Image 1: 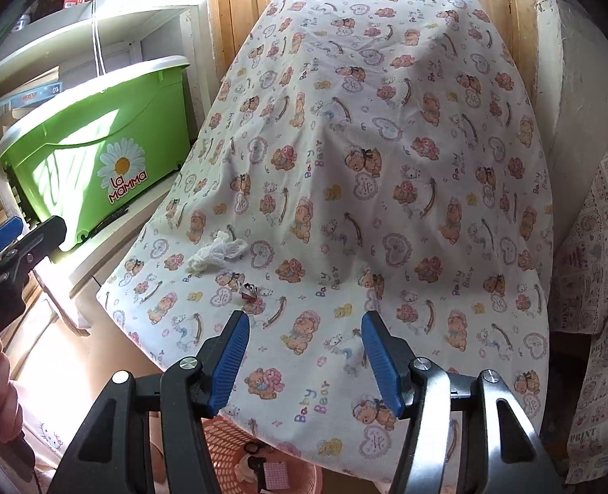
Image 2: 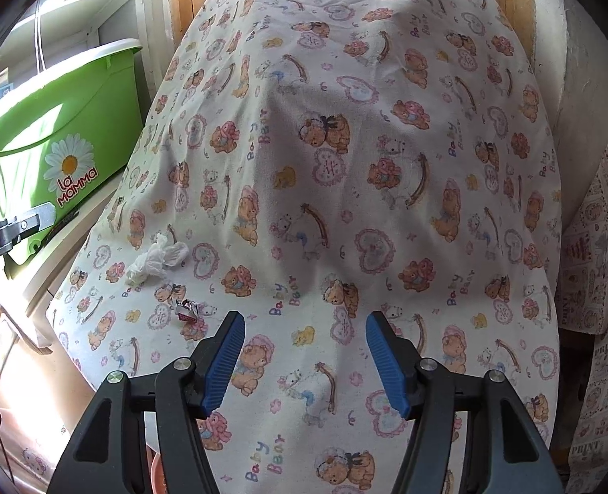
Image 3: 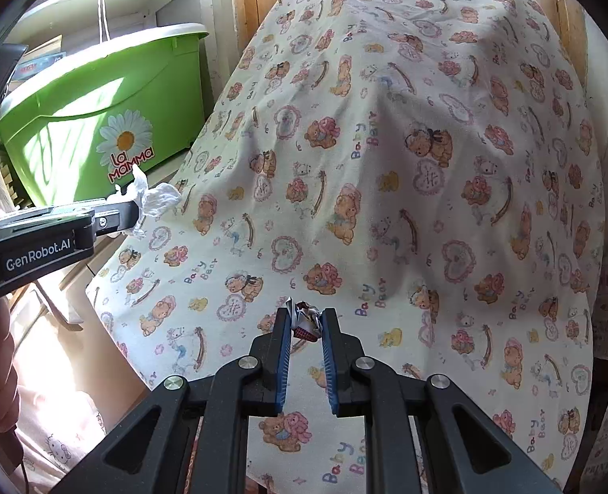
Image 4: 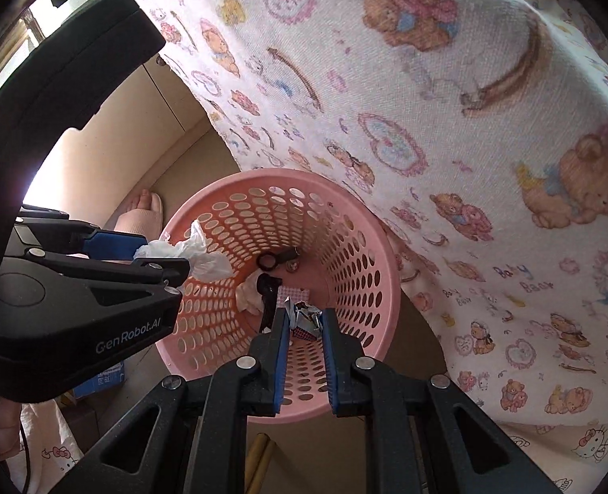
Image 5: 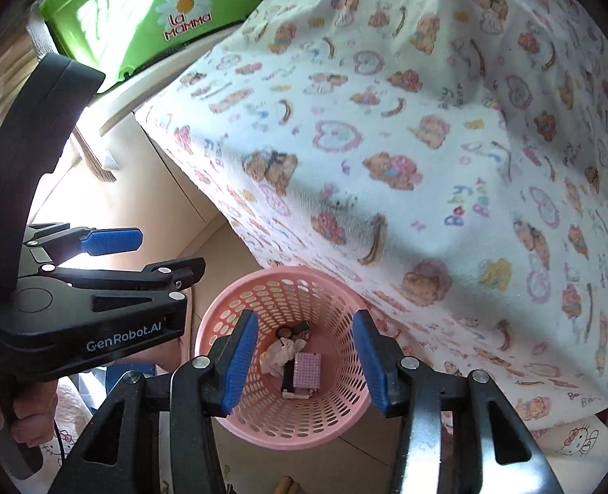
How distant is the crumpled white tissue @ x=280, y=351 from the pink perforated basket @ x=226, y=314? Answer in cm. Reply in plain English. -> The vector from the pink perforated basket @ x=226, y=314 to the crumpled white tissue @ x=280, y=351 has a length of 18.6 cm.
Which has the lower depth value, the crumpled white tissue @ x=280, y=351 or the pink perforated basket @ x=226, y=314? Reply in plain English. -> Of the crumpled white tissue @ x=280, y=351 and the pink perforated basket @ x=226, y=314, the lower depth value goes to the pink perforated basket.
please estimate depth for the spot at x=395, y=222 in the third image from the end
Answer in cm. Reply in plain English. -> From the look of it, the spot at x=395, y=222 in the third image from the end is 18.7 cm from the camera.
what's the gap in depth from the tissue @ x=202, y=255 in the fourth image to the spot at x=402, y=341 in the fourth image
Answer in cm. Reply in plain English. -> The additional distance from the camera to the spot at x=402, y=341 in the fourth image, beyond the tissue @ x=202, y=255 in the fourth image, is 24.5 cm.
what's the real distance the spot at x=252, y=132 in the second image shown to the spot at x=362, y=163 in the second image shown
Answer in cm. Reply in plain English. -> The spot at x=362, y=163 in the second image shown lies at a distance from the spot at x=252, y=132 in the second image shown of about 8.9 cm.
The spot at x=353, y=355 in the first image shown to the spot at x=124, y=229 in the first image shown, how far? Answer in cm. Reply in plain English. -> Going straight from the spot at x=353, y=355 in the first image shown to the spot at x=124, y=229 in the first image shown covers 44.3 cm.
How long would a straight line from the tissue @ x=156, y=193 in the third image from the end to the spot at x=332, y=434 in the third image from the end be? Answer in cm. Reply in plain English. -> The distance separating the tissue @ x=156, y=193 in the third image from the end and the spot at x=332, y=434 in the third image from the end is roughly 20.4 cm.
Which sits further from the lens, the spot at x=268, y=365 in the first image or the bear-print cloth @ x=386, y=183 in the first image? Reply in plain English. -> Looking at the bear-print cloth @ x=386, y=183 in the first image and the spot at x=268, y=365 in the first image, the one further back is the bear-print cloth @ x=386, y=183 in the first image.
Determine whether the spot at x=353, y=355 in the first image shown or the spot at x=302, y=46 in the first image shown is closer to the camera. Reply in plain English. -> For the spot at x=353, y=355 in the first image shown versus the spot at x=302, y=46 in the first image shown, closer to the camera is the spot at x=353, y=355 in the first image shown.
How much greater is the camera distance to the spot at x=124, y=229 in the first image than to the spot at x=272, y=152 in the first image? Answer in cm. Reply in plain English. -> From the viewpoint, the spot at x=124, y=229 in the first image is farther than the spot at x=272, y=152 in the first image by approximately 9.7 cm.
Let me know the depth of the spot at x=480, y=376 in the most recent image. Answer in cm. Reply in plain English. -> The spot at x=480, y=376 in the most recent image is at a depth of 6.0 cm.
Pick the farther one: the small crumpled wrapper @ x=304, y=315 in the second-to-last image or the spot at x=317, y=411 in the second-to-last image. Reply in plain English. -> Ranking the small crumpled wrapper @ x=304, y=315 in the second-to-last image and the spot at x=317, y=411 in the second-to-last image by depth, the farther comes out as the spot at x=317, y=411 in the second-to-last image.
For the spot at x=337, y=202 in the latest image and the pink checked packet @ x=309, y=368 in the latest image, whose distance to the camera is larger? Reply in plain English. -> Between the spot at x=337, y=202 in the latest image and the pink checked packet @ x=309, y=368 in the latest image, the greater distance from the camera belongs to the pink checked packet @ x=309, y=368 in the latest image.
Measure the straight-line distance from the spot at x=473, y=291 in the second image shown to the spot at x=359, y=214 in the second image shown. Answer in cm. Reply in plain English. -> The distance of the spot at x=473, y=291 in the second image shown from the spot at x=359, y=214 in the second image shown is about 13.5 cm.
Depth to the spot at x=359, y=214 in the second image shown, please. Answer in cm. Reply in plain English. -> Measured from the camera, the spot at x=359, y=214 in the second image shown is 18.6 cm away.
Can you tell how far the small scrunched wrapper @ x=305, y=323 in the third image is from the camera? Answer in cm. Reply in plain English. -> The small scrunched wrapper @ x=305, y=323 in the third image sits 11.5 cm from the camera.
